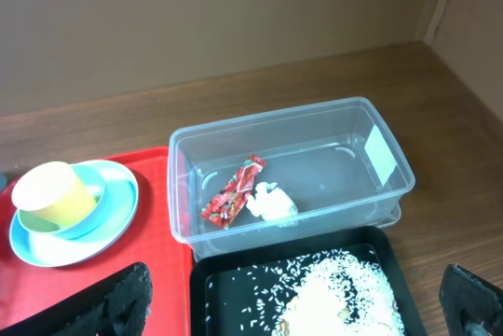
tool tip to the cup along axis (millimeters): 270
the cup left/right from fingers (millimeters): 325 left
